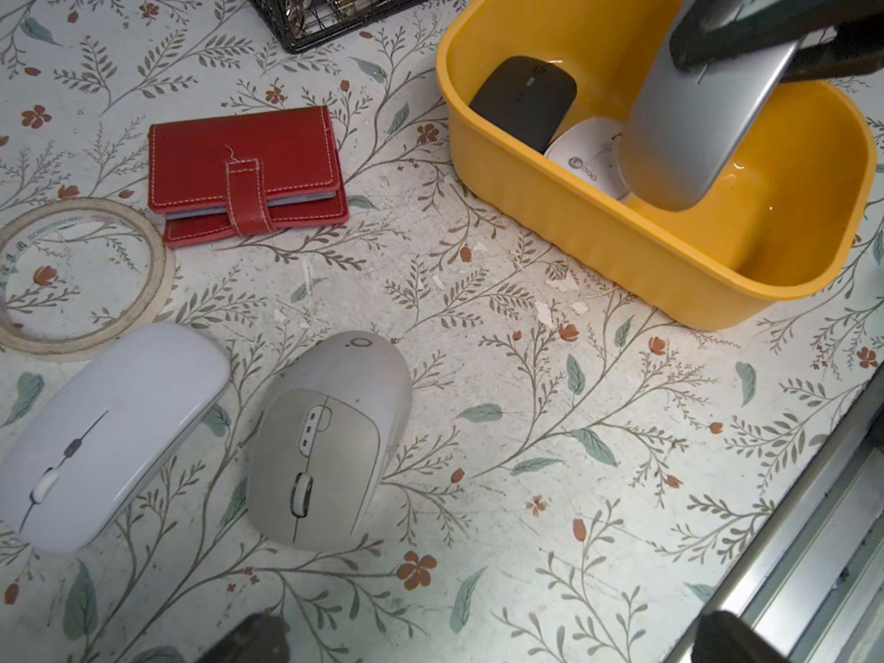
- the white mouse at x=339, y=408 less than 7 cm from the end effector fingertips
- No
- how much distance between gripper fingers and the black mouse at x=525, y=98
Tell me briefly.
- From the end effector fingertips to the black mouse at x=525, y=98 it is 11.8 in.
